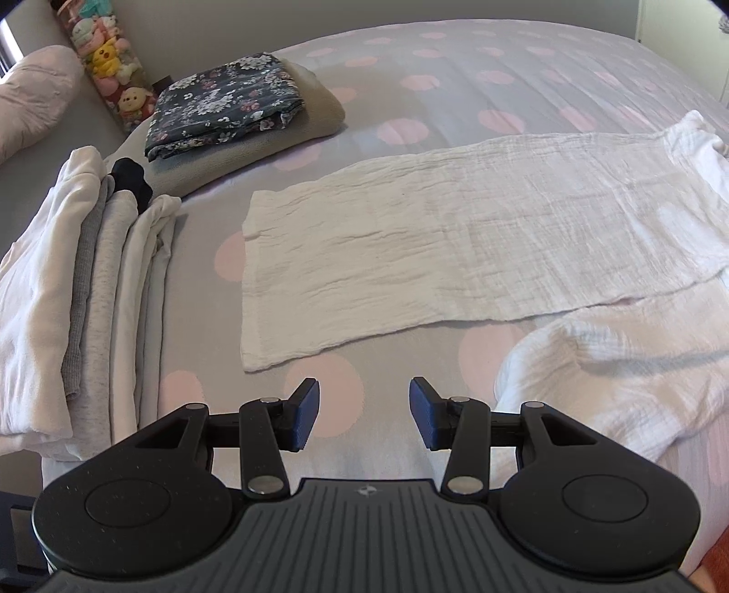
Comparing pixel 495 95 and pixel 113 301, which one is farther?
pixel 495 95

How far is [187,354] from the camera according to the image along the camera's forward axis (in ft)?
1.040

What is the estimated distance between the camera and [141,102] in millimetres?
1258

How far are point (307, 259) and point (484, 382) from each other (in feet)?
0.691

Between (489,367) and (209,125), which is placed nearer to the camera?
(489,367)

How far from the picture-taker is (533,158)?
372mm

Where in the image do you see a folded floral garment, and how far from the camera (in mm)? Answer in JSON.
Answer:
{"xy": [223, 105], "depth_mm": 412}

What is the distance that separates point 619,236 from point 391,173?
0.282 metres

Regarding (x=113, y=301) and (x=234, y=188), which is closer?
(x=113, y=301)

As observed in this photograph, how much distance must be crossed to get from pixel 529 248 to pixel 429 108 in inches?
11.70

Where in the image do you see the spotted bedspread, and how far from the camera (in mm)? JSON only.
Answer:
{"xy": [456, 82], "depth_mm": 499}

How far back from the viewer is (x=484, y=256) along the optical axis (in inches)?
12.30

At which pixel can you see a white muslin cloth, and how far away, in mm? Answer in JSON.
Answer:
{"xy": [456, 247], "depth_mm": 323}

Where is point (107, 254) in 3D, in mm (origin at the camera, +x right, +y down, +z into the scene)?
(-253, -49, 259)

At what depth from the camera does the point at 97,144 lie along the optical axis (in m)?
1.173

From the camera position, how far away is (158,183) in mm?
409

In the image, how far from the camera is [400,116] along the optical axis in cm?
45.5

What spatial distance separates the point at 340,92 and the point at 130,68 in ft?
5.027

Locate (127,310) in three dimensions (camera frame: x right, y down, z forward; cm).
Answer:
(-23.0, 0.5, 26.8)

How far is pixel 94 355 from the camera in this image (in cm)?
21.7
